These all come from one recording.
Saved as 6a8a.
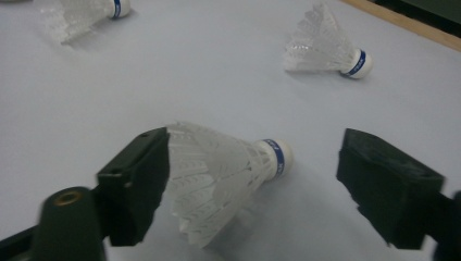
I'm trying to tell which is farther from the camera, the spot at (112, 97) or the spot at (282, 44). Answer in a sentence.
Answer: That would be the spot at (282, 44).
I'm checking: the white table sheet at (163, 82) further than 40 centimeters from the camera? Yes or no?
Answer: No.
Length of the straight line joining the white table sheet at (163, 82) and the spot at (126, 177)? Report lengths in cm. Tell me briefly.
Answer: Somewhere around 15.9 centimeters.
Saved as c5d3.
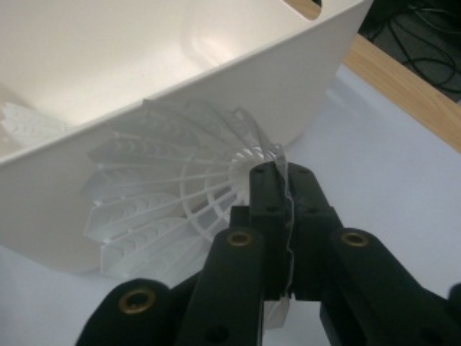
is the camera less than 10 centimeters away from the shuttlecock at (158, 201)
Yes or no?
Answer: No.
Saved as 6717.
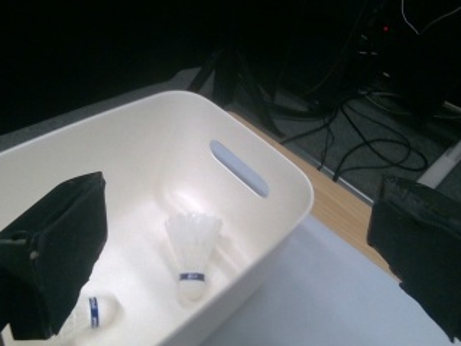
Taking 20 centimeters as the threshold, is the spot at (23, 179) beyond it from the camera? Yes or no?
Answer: Yes.
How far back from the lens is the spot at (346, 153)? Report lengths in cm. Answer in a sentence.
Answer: I'd say 149.8 centimeters.
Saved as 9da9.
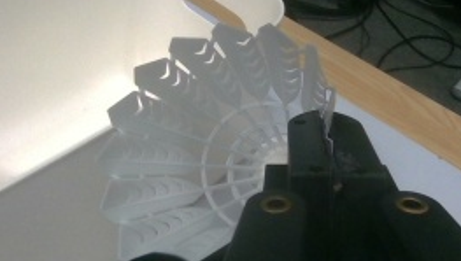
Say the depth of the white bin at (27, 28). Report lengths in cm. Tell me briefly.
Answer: 32.2 centimeters, roughly.
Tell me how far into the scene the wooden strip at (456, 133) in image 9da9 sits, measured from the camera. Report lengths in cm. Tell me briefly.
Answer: Approximately 39.9 centimeters.
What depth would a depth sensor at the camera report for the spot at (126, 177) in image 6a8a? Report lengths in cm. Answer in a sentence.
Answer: The depth is 6.4 centimeters.
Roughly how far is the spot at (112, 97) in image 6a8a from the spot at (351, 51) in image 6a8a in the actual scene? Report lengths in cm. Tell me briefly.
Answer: About 21.6 centimeters apart.
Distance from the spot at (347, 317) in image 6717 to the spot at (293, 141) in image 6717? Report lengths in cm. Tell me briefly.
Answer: Roughly 122.4 centimeters.
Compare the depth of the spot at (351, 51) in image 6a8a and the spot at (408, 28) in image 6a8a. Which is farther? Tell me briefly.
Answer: Farther: the spot at (408, 28) in image 6a8a
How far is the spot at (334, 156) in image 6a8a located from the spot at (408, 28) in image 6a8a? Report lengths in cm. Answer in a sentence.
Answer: It's about 32.2 centimeters.
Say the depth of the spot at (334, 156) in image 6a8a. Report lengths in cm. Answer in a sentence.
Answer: The camera is 18.5 centimeters from the spot at (334, 156) in image 6a8a.
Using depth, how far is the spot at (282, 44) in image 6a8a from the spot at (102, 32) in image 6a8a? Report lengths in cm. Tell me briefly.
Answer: Straight line: 19.0 centimeters.
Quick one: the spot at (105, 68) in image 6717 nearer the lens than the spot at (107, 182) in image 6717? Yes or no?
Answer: No.
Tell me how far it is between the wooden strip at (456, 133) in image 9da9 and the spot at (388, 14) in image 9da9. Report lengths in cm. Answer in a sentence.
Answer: I'd say 138.2 centimeters.
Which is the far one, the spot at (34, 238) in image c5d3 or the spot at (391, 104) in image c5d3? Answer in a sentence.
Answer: The spot at (391, 104) in image c5d3 sits farther back.
